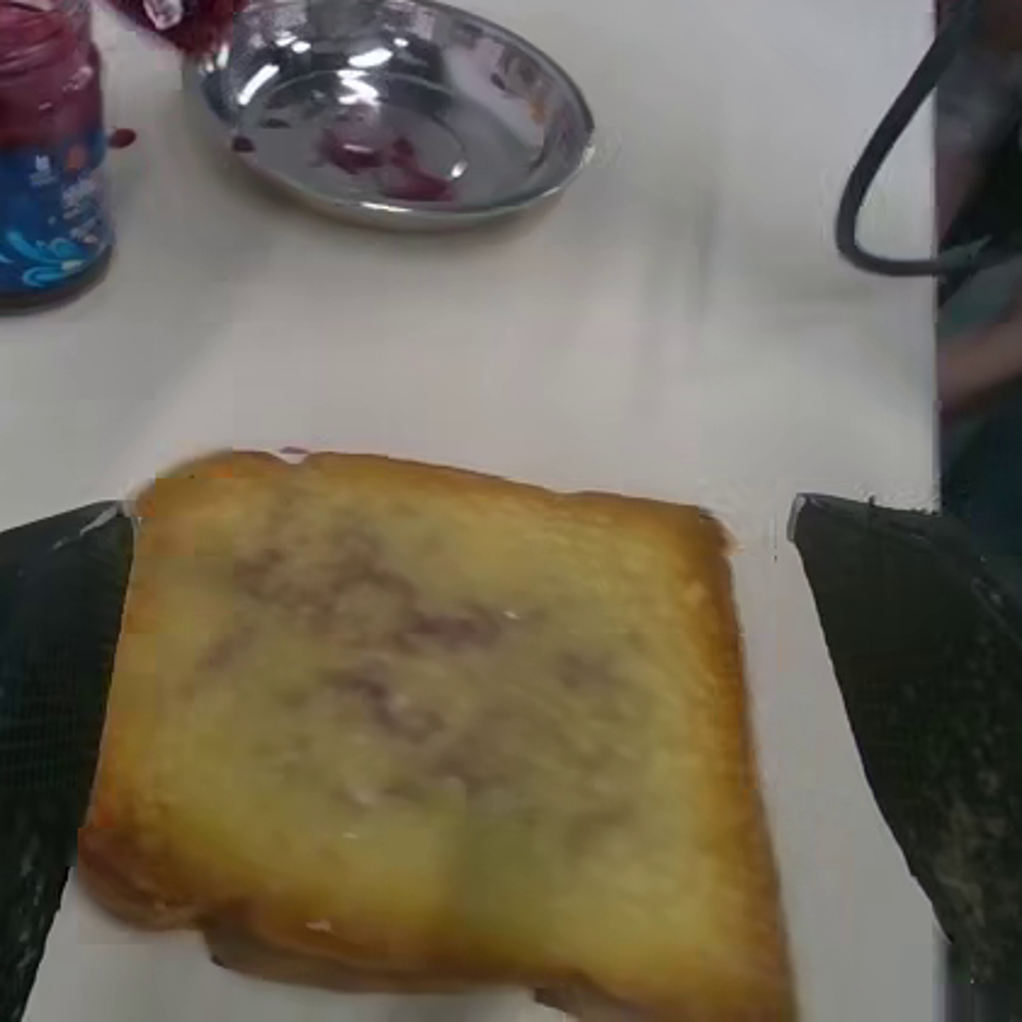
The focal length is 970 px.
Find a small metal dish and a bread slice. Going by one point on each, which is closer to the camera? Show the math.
Small metal dish: at (401, 112), depth ~ 35.5 cm
Bread slice: at (428, 736), depth ~ 18.1 cm
Depths: 18.1 < 35.5
Answer: bread slice
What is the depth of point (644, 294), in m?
0.310
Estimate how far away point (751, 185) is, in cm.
36.5
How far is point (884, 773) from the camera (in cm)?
8.5
